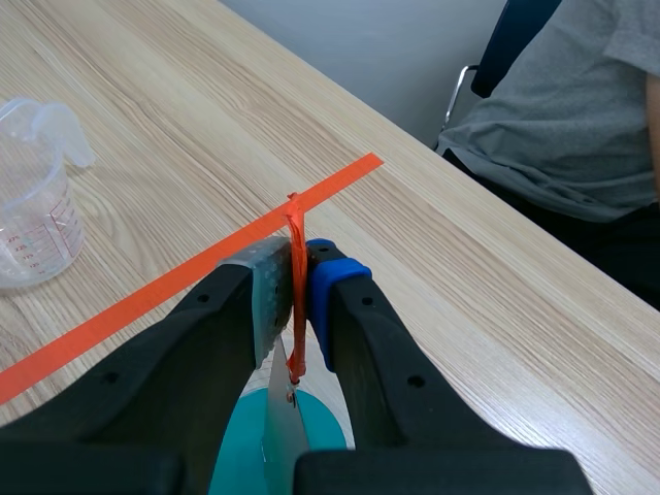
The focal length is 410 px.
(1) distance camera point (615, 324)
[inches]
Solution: Looks like 13.9 inches.
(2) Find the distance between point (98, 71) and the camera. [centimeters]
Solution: 43.8 centimeters.
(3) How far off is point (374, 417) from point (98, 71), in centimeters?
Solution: Roughly 50.6 centimeters.
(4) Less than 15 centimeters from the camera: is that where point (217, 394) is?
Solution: Yes.
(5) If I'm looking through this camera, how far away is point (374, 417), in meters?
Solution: Close to 0.070 meters.
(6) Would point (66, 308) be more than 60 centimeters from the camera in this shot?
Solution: No.
